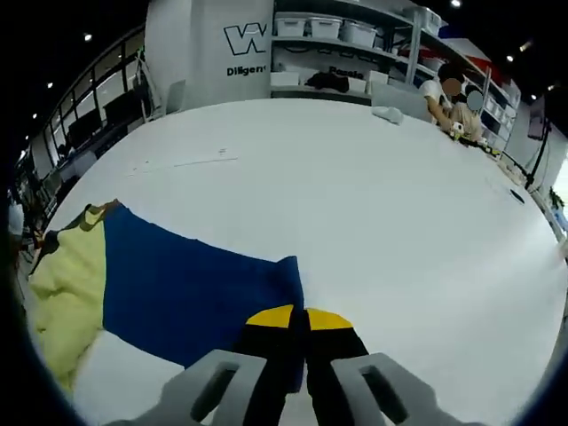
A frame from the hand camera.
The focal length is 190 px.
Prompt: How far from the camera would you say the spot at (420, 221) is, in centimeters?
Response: It's roughly 20.4 centimeters from the lens.

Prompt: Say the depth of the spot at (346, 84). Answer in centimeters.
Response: About 144.7 centimeters from the camera.

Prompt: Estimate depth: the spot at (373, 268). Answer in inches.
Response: The camera is 6.3 inches from the spot at (373, 268).

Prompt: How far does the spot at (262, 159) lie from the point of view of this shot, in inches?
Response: Approximately 11.5 inches.

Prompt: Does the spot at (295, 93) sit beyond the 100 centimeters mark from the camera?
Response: yes

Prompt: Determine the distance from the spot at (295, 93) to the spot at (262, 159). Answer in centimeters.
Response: About 197.5 centimeters apart.

